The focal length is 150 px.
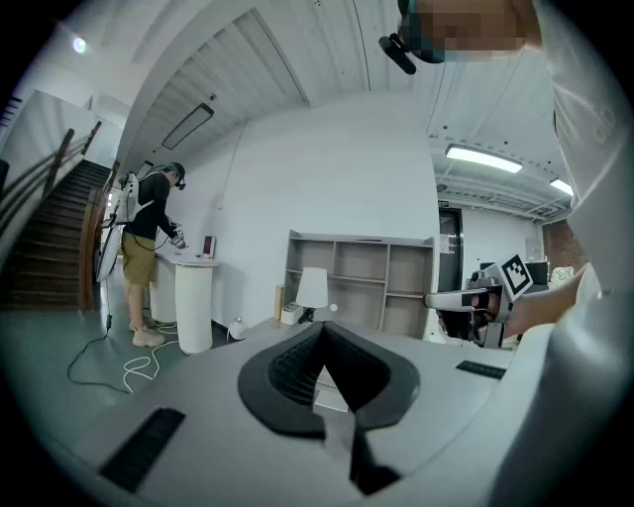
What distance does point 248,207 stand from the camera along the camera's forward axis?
132.8 cm

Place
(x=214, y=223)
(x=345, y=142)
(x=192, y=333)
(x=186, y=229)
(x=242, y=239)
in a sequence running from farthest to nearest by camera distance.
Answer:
(x=186, y=229), (x=214, y=223), (x=242, y=239), (x=345, y=142), (x=192, y=333)

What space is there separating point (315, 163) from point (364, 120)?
63.6cm

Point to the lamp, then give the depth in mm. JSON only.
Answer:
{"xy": [312, 289], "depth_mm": 680}

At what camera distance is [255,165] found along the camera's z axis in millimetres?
1380

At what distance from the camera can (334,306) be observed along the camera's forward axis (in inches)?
38.53

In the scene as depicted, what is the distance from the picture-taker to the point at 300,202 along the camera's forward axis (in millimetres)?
1153

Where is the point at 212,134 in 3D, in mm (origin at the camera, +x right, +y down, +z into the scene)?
(-1679, -1856, 1708)

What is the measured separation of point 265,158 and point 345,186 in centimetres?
91.6

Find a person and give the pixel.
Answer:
(150, 249)

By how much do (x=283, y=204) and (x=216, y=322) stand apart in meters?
1.399

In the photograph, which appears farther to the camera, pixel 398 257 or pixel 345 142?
pixel 345 142

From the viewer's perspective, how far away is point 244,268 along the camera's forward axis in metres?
1.258

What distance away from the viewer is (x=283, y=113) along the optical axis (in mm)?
1385

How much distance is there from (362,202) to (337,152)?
50.7cm

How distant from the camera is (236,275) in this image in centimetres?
128.1

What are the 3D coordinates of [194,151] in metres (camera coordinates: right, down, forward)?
(-2.293, -1.856, 1.983)

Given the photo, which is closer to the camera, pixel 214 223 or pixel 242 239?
pixel 242 239

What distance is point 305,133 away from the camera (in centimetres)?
123.6
